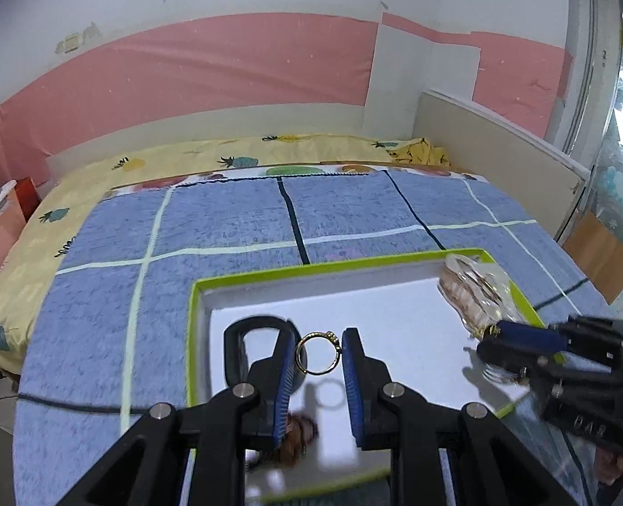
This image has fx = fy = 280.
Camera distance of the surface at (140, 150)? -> 109.1 cm.
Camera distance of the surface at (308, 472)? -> 12.2 cm.
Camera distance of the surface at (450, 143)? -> 108.5 cm.
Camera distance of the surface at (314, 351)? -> 18.8 cm.
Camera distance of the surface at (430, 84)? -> 114.7 cm.
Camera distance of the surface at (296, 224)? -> 29.9 cm.
